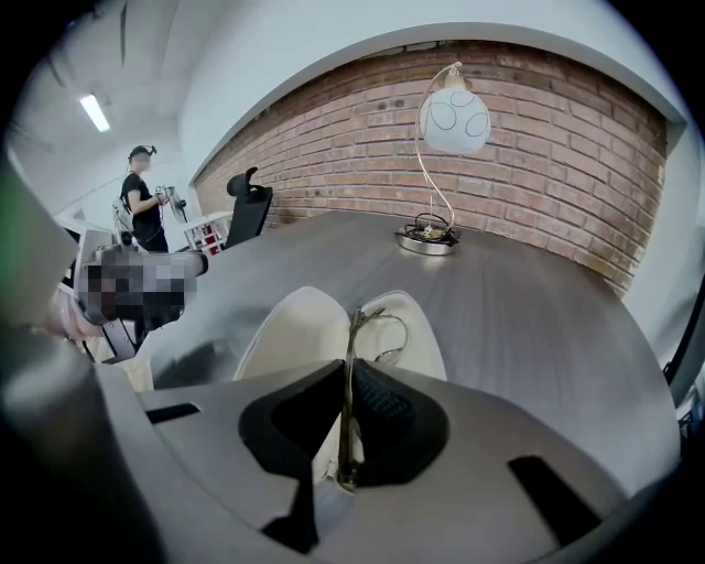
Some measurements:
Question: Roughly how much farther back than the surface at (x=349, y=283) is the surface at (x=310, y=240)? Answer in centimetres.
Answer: 18.5 centimeters.

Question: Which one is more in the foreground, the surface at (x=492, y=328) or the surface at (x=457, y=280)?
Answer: The surface at (x=492, y=328).

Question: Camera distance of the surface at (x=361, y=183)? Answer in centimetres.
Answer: 68.4 centimeters.

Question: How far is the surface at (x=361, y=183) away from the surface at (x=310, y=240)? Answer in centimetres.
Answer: 42.5 centimeters.

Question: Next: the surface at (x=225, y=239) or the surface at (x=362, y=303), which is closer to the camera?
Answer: The surface at (x=362, y=303).

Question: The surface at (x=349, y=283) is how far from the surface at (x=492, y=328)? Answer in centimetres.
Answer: 22.3 centimeters.

